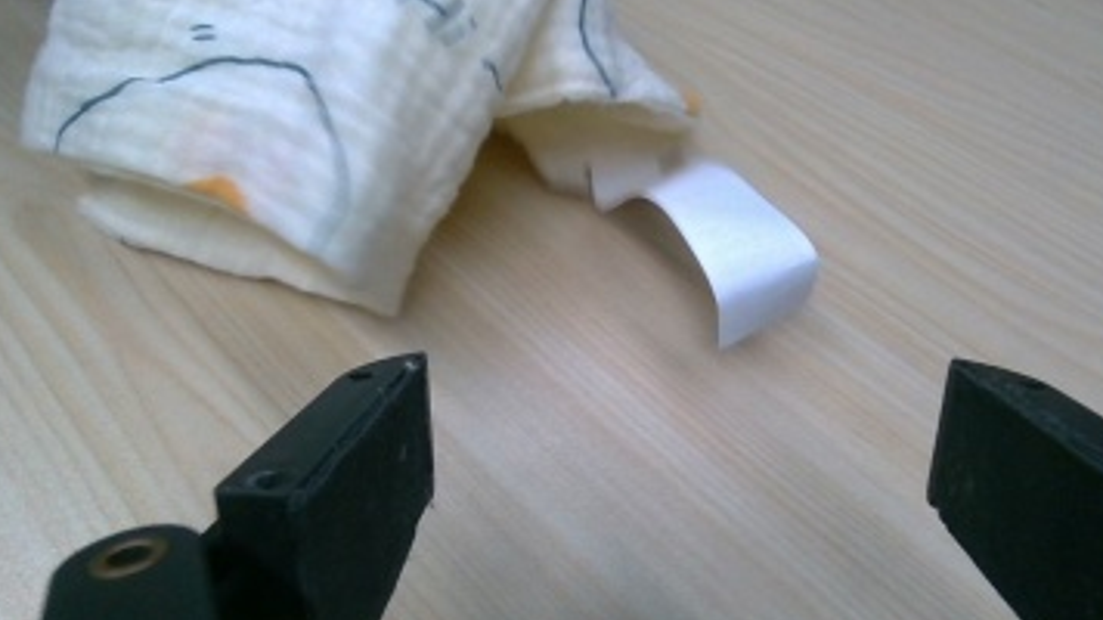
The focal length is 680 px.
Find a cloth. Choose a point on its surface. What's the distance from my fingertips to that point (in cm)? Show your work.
Where the fingertips would meet: at (669, 380), depth: about 11.2 cm
Cloth: at (271, 110), depth: about 15.5 cm
Forward = object depth - fingertip depth = 15.5 - 11.2 = 4.3 cm
Right of the fingertips: about -8.8 cm
Down from the fingertips: about -6.0 cm
Total distance = sqrt(forward^2 + right^2 + down^2) = sqrt(4.3^2 + (-8.8)^2 + (-6.0)^2) = 11.5 cm
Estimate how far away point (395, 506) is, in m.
0.083
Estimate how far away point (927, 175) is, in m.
0.239
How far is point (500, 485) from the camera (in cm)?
14.7
